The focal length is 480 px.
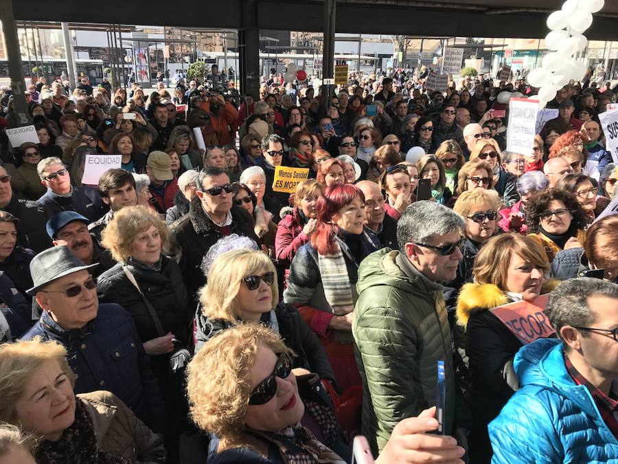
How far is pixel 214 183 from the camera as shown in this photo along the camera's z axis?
3.69 meters

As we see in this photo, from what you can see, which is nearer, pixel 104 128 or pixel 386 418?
pixel 386 418

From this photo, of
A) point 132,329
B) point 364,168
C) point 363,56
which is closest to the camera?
point 132,329

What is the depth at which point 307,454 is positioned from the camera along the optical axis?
5.66 feet

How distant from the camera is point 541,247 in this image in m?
2.73

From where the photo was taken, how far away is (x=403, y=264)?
2326 millimetres

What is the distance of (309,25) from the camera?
531 inches

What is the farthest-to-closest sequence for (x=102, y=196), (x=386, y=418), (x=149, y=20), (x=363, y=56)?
(x=363, y=56) > (x=149, y=20) > (x=102, y=196) > (x=386, y=418)

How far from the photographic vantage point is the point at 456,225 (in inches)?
91.8

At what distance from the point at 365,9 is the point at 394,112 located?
4.35 meters

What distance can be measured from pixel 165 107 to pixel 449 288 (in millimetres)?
7085

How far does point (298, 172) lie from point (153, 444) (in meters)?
3.57

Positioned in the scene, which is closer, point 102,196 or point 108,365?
point 108,365

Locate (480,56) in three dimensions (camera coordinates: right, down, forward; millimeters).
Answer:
(19209, -19710, 53562)

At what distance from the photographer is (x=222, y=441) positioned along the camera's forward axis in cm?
171

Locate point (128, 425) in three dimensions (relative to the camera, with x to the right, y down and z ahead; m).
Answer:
(-0.81, 0.87, 2.15)

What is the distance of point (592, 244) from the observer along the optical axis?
3047 mm

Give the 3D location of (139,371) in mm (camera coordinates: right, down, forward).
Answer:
(-928, 764, 2619)

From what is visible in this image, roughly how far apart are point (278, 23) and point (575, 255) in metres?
11.9

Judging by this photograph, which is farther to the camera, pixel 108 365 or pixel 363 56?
pixel 363 56

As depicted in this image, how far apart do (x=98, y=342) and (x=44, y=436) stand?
25.6 inches

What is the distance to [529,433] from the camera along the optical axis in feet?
5.77

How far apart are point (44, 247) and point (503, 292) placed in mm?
3876
